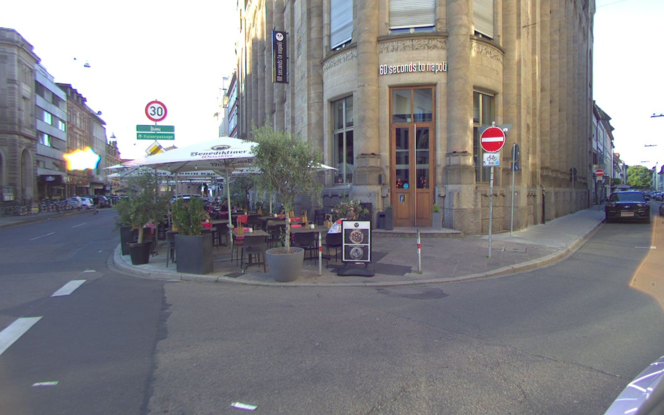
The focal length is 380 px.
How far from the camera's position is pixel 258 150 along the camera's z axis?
695 cm

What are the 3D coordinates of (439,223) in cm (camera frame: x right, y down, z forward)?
(366, 52, 1305)

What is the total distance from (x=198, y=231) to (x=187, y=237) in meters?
1.17

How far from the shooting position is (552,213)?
21114mm

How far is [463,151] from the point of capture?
13.5 metres

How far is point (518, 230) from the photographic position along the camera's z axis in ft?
48.1

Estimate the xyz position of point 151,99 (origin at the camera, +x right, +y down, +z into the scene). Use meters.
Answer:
(-4.99, -2.87, 10.56)

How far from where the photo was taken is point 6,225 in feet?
73.7

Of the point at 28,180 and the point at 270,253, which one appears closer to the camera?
the point at 270,253

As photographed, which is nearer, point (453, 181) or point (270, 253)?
point (270, 253)

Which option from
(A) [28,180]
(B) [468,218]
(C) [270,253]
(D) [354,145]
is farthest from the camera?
(A) [28,180]

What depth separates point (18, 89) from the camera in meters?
42.0

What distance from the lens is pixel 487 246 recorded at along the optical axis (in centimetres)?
1078

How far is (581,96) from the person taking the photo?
34197 mm

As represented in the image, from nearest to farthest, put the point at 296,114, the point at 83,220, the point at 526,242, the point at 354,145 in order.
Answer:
the point at 526,242, the point at 354,145, the point at 296,114, the point at 83,220

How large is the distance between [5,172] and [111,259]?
41853mm

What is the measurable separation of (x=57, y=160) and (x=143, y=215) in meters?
57.6

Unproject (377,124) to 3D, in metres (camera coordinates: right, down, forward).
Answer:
(1.73, -2.98, 14.22)

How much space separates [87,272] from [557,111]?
84.6 ft

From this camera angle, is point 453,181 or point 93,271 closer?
point 93,271

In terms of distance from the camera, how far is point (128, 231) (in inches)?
432

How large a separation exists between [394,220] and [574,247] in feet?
17.9

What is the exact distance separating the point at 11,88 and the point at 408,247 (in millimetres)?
49584
